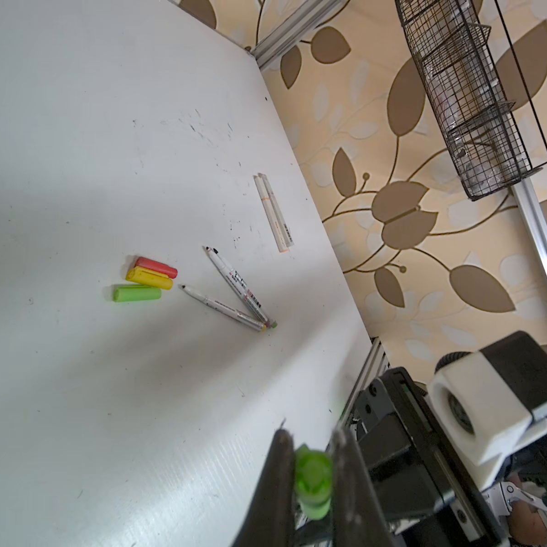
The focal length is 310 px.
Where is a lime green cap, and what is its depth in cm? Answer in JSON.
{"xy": [313, 477], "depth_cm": 7.8}
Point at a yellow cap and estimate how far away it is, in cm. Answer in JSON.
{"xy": [150, 278], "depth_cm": 29.7}
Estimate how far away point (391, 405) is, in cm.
18.7
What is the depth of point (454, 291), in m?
0.722
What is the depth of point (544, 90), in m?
0.576
